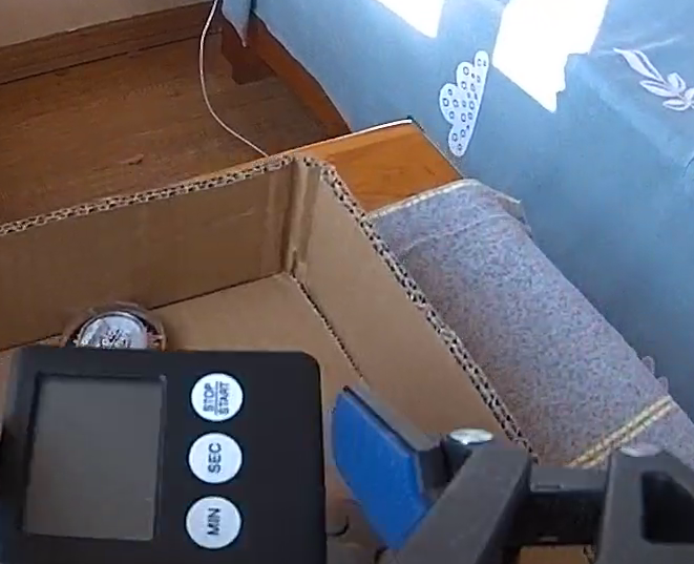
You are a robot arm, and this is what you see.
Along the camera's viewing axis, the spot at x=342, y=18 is 104.1cm out.
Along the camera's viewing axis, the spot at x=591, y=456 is 31.3cm out.
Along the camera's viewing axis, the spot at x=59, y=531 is 13.0cm out.
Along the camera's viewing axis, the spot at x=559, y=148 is 78.4cm out.
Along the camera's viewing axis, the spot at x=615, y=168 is 72.6cm out.
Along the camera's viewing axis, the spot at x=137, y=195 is 27.3cm out.
